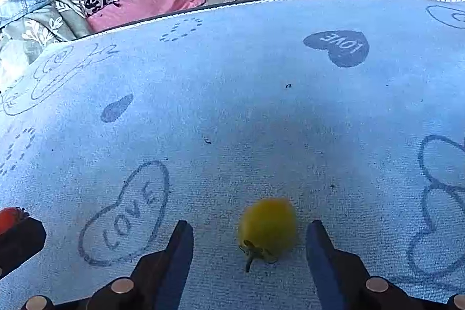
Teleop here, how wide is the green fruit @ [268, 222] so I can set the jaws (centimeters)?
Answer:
2.7 cm
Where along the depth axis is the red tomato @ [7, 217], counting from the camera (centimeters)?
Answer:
11.8 cm
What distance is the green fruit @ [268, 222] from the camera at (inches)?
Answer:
5.2 in
